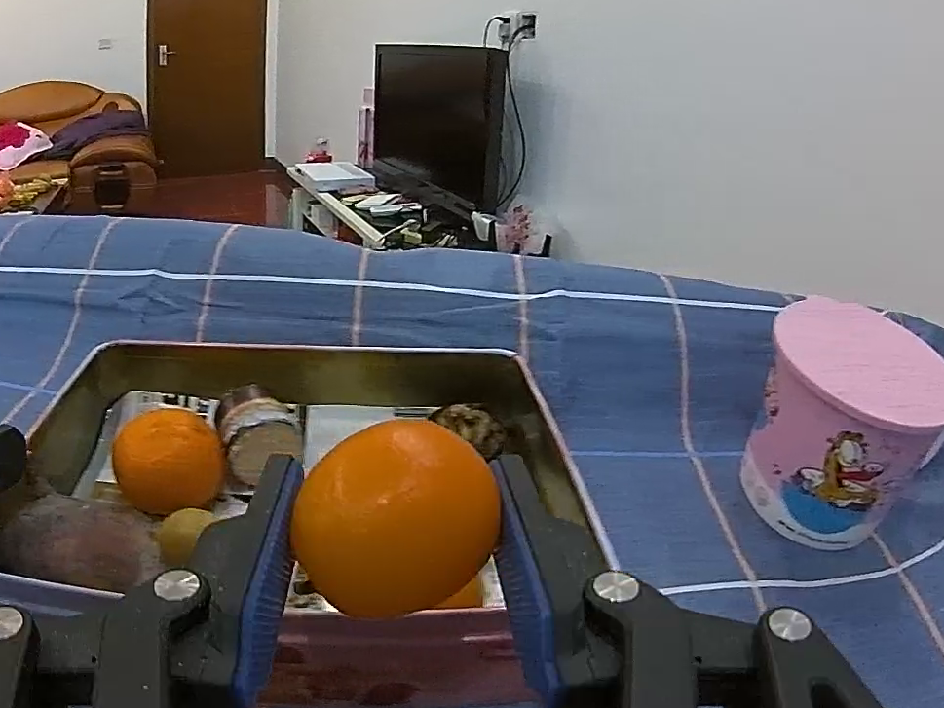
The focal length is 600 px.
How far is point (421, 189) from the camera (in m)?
1.836
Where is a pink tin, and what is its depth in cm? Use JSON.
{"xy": [861, 408], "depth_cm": 17.3}
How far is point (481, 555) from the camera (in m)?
0.098
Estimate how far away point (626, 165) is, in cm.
125.4
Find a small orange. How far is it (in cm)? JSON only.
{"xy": [396, 518], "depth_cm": 9.5}
